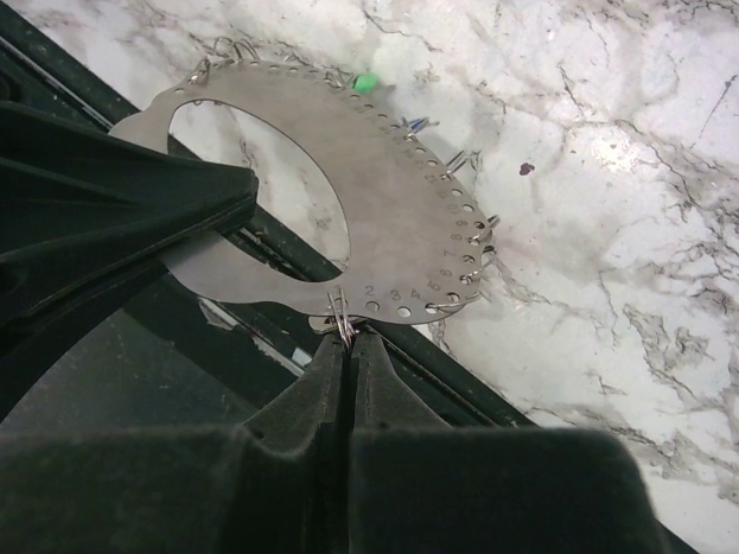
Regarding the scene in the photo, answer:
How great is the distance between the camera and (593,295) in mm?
325

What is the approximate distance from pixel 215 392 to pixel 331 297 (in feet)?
0.98

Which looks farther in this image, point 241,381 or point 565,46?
point 241,381

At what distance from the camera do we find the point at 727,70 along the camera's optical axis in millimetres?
265

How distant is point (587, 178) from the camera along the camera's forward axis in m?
0.30

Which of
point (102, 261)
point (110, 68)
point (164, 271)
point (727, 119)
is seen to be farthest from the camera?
point (110, 68)

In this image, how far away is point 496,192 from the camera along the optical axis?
31.3cm

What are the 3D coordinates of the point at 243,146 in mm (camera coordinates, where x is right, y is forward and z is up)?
(-90, 334, 93)

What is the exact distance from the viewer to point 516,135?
0.979 ft

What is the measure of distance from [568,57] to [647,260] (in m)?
0.14

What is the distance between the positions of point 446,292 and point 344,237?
17.8cm

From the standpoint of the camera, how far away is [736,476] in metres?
0.35

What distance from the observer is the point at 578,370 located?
34.7cm

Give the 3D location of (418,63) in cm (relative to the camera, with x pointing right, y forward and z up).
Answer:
(3.1, 29.4, 13.5)

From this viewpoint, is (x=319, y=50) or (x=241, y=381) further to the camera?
(x=241, y=381)

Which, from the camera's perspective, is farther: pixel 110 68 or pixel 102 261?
pixel 110 68

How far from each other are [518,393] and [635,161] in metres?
0.19

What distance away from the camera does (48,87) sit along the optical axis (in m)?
0.35

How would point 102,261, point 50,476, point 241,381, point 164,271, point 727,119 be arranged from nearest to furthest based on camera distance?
point 50,476 → point 102,261 → point 164,271 → point 727,119 → point 241,381

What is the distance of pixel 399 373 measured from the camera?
0.38 metres

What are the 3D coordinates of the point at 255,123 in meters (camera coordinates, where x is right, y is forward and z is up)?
(-0.079, 0.327, 0.107)

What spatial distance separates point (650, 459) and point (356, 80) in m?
0.36
